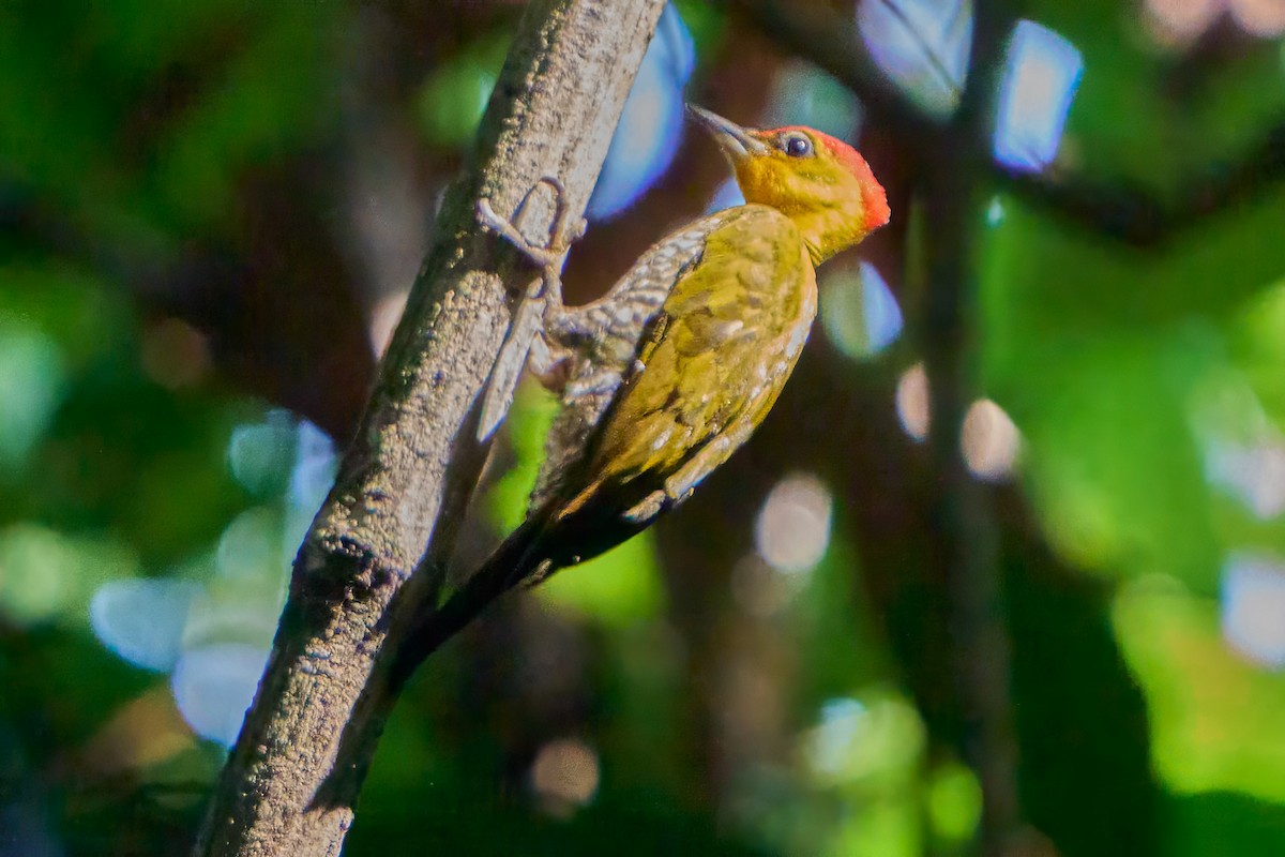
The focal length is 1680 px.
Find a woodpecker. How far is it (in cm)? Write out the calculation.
Position in the image: (676, 348)
Edges: (425, 652), (834, 140)
Span in the image = sqrt((834 - 425)**2 + (652 - 140)**2) = 655 px
Actual span ~ 16.5 cm
Distance from the camera = focal length * actual span / span in the image = 1680 * 16.5 / 655 = 42.3 cm
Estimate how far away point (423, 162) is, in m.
0.485
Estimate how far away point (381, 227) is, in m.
0.481
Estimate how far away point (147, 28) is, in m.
0.486
